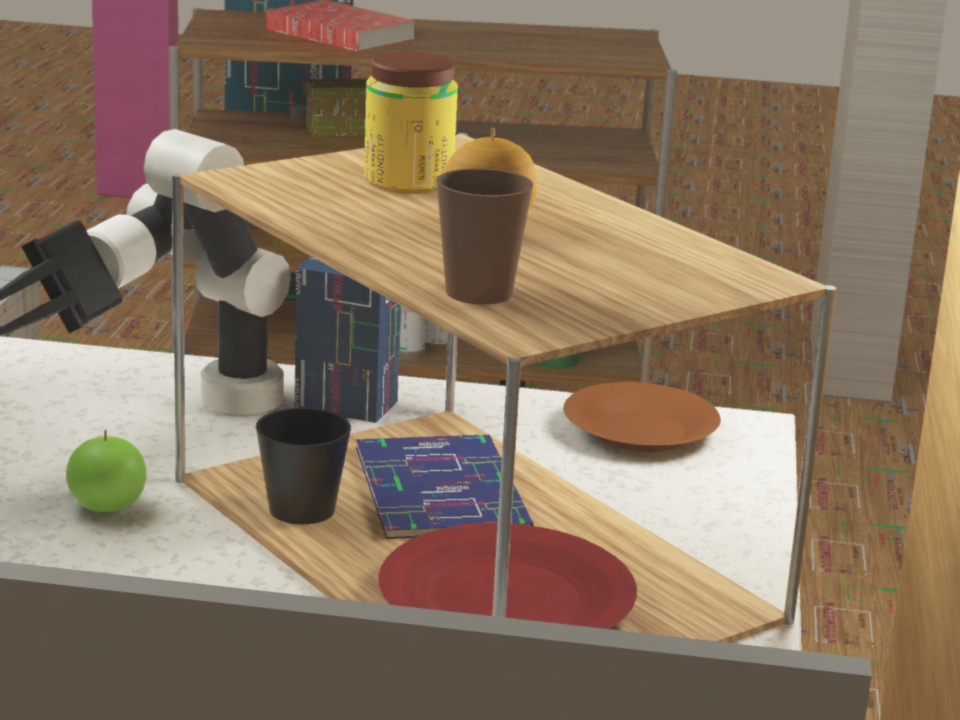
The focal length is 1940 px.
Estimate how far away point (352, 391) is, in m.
1.935
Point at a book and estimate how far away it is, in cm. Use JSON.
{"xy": [435, 483], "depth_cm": 178.2}
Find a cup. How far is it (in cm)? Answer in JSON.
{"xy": [482, 232], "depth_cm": 139.5}
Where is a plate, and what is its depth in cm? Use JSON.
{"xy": [641, 415], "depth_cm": 198.1}
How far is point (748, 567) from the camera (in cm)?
169.2
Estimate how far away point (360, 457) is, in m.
1.845
